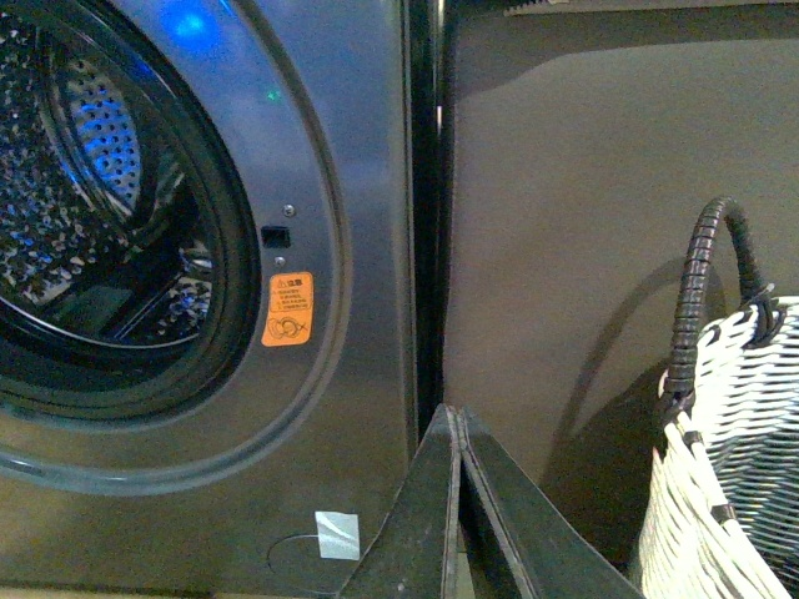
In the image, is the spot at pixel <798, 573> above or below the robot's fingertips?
Below
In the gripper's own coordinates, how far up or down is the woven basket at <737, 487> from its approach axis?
Down 27.6 centimetres
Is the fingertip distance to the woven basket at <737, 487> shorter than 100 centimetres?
Yes
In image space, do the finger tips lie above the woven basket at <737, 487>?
Yes
